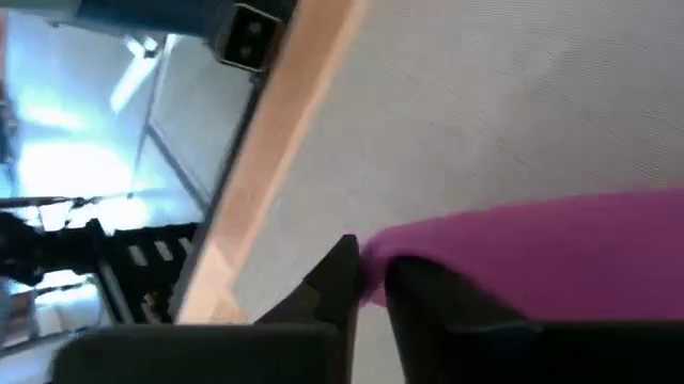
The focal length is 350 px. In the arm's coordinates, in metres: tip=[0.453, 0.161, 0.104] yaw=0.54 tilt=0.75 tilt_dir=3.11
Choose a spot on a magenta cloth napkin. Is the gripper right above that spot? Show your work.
Magenta cloth napkin: pixel (575, 257)
Where the gripper would land: (477, 228)
Error right in the picture ≈ 0.050 m
Error up in the picture ≈ -0.002 m
Picture right, in the arm's axes = (cos(yaw), sin(yaw)) = (cos(0.54), sin(0.54)) = (0.858, 0.514)
Picture up, in the arm's axes = (-sin(yaw), cos(yaw)) = (-0.514, 0.858)
Move = error right · picture right + error up · picture up = 0.050 · (0.858, 0.514) + (-0.002) · (-0.514, 0.858) = (0.044, 0.024) m
Goal = tip + move = (0.453, 0.161) + (0.044, 0.024) = (0.497, 0.185) m
Distance to move = √(0.044² + 0.024²) = 0.050 m
Lined up (within 0.02 m)? 0.050 ≥ 0.02, so no
